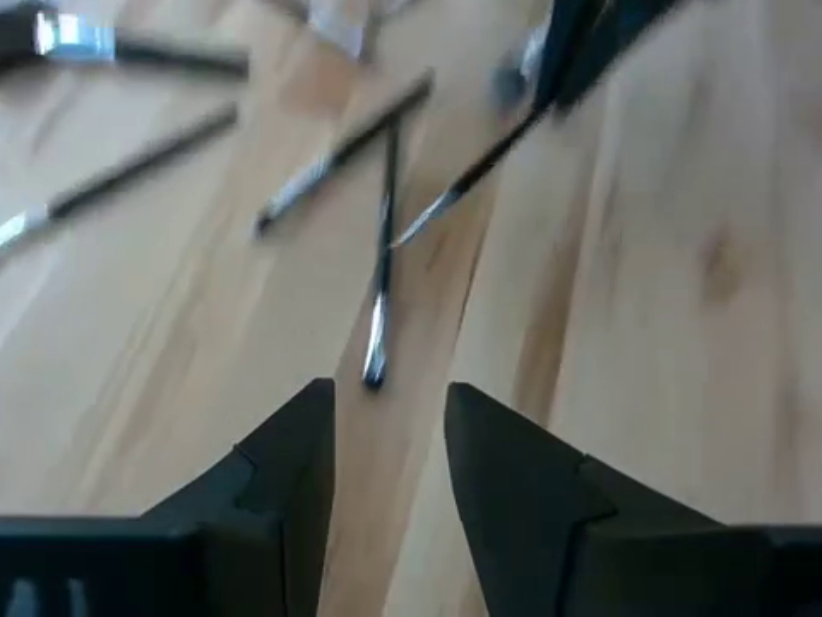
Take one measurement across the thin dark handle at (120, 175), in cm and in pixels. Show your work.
Physical span ~ 10.6 cm
Edges: (51, 214), (237, 112)
Span in pixels = sqrt((237 - 51)**2 + (214 - 112)**2) = 212 px
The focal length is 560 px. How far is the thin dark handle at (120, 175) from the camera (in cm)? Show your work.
Depth = focal length * physical span / span in pixels = 560 * 10.6 / 212 = 28.0 cm
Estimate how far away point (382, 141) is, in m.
0.29
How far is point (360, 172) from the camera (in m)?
0.28
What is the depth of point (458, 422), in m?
0.10
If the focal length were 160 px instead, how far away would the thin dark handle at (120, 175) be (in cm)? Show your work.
Depth = focal length * physical span / span in pixels = 160 * 10.6 / 212 = 8.0 cm
